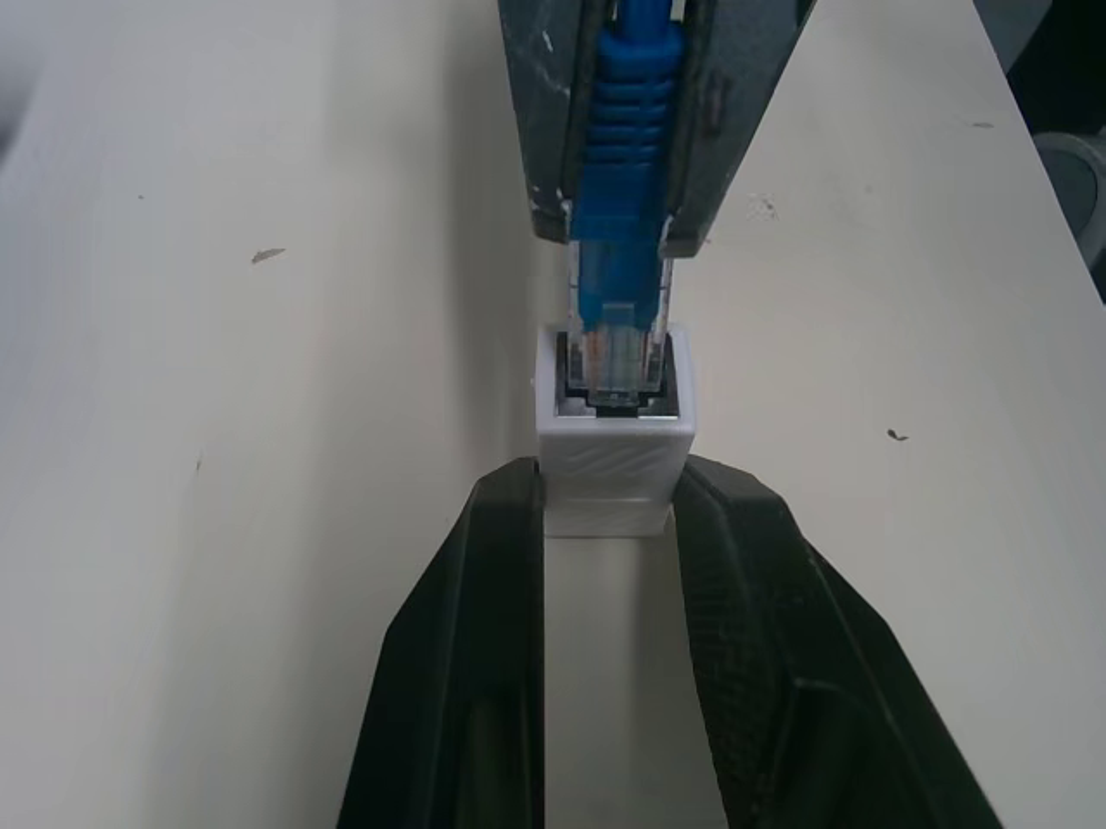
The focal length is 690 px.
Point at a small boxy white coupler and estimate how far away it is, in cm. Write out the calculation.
Location: (612, 470)
Opposite edges: (538, 433), (696, 431)
Apparent size = sqrt((696 - 538)**2 + (433 - 431)**2) = 158 px
Real size ~ 1.9 cm
Depth = focal length * real size / apparent size = 690 * 1.9 / 158 = 8.3 cm
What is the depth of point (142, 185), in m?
0.14
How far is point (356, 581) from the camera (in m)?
0.11
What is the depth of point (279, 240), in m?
0.14
